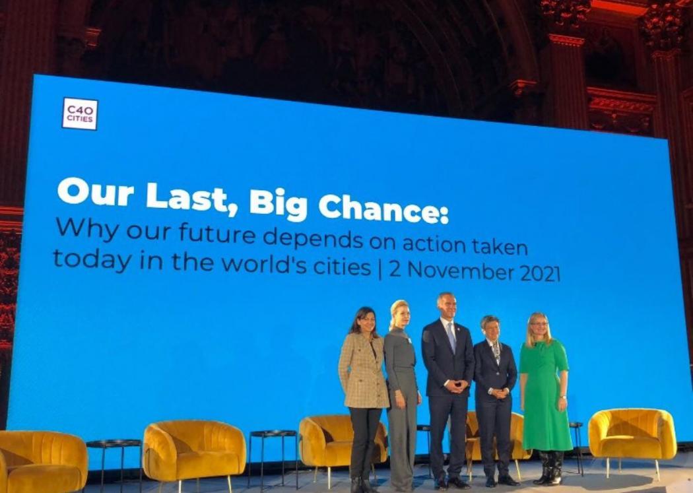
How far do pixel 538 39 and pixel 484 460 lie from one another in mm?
8248

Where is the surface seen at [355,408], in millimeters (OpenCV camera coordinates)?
(65, 1188, 5375)

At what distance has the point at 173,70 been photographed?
11.6 m

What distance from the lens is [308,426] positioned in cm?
600

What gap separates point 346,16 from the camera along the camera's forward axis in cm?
1292

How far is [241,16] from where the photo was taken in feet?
40.0

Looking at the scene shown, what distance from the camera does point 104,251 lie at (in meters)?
6.41

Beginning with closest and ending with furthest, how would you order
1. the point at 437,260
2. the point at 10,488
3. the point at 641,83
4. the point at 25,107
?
the point at 10,488, the point at 437,260, the point at 25,107, the point at 641,83

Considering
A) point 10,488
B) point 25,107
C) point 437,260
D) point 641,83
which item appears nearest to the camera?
point 10,488

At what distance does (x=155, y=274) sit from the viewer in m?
6.54

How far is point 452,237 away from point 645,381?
269 cm

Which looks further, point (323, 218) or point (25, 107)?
point (25, 107)

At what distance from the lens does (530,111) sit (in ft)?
38.6

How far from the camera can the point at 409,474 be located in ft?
18.2

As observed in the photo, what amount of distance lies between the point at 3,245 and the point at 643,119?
32.7 ft

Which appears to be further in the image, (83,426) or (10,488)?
(83,426)

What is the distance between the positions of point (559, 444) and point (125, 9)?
9.39m

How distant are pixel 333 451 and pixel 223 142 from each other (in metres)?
3.02

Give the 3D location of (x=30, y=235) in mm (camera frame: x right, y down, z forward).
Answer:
(-2680, -89, 6223)

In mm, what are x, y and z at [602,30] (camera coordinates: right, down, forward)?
(4373, -3690, 12562)

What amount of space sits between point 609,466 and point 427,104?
7945mm

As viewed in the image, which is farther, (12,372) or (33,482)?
(12,372)

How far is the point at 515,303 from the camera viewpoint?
7.52 meters
